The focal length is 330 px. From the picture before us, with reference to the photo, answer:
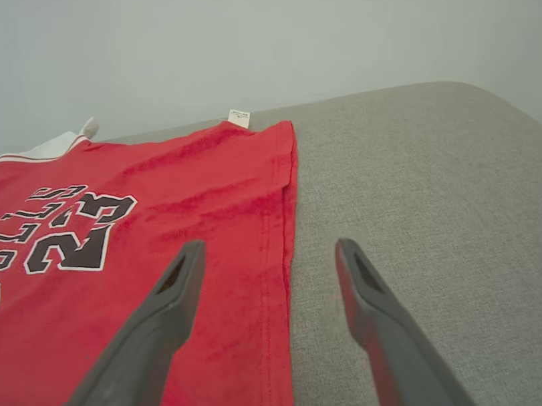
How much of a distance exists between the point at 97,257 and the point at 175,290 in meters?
0.204

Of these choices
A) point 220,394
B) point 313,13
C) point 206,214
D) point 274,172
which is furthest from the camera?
point 313,13

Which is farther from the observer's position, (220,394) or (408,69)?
(408,69)

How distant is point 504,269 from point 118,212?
1.000 feet

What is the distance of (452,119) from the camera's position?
14.54 inches

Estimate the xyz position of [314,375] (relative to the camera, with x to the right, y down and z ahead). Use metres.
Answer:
(0.025, 0.100, 0.184)

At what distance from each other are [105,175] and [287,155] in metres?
0.191

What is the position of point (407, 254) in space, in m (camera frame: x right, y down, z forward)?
(0.097, 0.037, 0.230)

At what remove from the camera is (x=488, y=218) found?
9.74 inches

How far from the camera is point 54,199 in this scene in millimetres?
332

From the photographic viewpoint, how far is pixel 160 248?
9.81 inches

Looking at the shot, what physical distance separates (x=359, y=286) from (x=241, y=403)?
0.409 feet

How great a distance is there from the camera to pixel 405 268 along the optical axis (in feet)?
0.732

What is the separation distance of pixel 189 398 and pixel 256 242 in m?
0.112

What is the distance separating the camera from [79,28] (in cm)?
51.2

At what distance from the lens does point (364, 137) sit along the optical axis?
35.4cm

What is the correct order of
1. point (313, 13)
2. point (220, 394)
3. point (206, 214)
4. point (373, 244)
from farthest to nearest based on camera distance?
point (313, 13), point (206, 214), point (373, 244), point (220, 394)

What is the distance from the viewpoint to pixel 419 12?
21.04 inches

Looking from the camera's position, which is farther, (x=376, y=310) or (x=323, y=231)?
(x=323, y=231)

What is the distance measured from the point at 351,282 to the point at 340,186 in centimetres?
21.1

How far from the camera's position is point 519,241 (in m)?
0.228

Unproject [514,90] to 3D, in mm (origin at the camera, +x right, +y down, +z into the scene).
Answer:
(484, -224, 632)

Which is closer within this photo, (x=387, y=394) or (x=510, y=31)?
(x=387, y=394)
